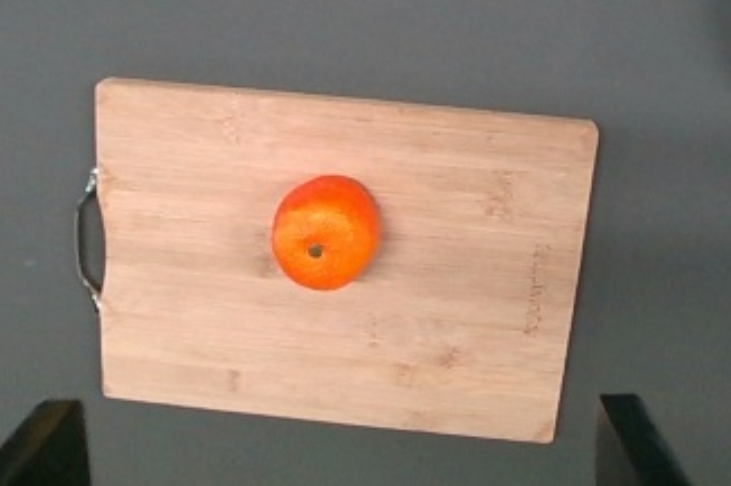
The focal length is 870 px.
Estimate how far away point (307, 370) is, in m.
0.618
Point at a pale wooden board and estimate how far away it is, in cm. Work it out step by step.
Location: (446, 340)
Edges: (106, 237), (577, 283)
Span in the image = √((577 - 106)² + (283 - 237)²) = 473 px
Physical span ≈ 32.3 cm
Depth = focal length · physical span / span in the image = 870 · 32.3 / 473 = 59.4 cm
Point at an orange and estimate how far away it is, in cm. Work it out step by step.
Location: (327, 221)
Edges: (327, 176), (327, 289)
Span in the image = 289 - 176 = 113 px
Physical span ≈ 7.1 cm
Depth = focal length · physical span / span in the image = 870 · 7.1 / 113 = 54.7 cm
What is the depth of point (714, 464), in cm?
63.3
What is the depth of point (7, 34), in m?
0.580
